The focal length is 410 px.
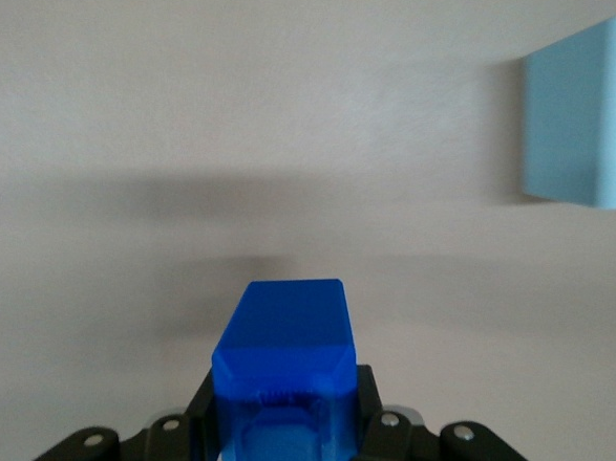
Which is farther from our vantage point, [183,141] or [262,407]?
[183,141]

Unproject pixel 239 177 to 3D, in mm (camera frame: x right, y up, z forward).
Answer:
(-47, 36, 281)

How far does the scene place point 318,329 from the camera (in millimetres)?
141

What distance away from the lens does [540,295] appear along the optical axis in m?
0.29

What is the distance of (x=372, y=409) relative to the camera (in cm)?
11.3

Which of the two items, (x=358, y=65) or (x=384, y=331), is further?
(x=384, y=331)

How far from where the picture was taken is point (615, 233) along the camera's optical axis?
0.931 feet

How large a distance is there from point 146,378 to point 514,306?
0.28 metres

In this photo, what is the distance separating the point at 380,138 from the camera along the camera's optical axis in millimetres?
275

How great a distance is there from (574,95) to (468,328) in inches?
6.76

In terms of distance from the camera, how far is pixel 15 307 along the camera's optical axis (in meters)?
0.30

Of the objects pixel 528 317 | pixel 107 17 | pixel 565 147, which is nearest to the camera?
pixel 565 147

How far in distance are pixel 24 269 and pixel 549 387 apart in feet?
1.33

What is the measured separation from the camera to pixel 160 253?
0.955ft

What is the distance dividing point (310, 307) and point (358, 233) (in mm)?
134

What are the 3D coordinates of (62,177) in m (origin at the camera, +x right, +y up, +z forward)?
(-0.170, 0.037, 0.283)

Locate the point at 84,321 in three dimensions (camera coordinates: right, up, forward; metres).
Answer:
(-0.166, -0.067, 0.301)

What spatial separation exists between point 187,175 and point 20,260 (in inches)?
5.42

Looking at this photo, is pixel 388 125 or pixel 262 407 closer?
pixel 262 407

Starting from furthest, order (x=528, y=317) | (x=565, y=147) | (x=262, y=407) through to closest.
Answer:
(x=528, y=317), (x=565, y=147), (x=262, y=407)

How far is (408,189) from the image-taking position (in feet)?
0.92

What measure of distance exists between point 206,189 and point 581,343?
0.994ft

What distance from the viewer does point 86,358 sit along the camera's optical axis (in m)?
0.31
